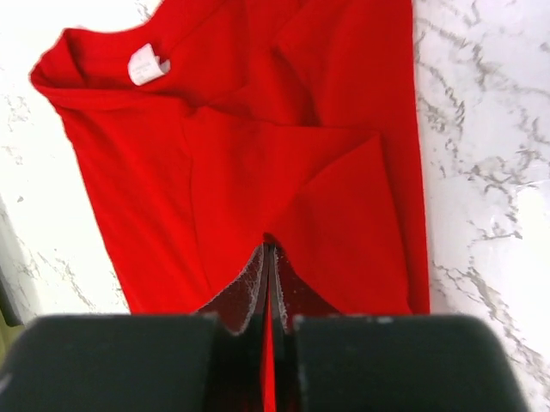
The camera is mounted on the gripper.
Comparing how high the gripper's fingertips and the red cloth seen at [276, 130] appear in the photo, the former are lower.
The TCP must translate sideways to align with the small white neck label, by 75 mm to the left.
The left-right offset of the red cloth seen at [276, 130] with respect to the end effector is 4 mm to the right.
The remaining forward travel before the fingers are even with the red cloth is 55 mm.
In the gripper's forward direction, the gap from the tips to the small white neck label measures 117 mm.
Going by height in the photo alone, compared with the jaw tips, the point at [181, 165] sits higher.
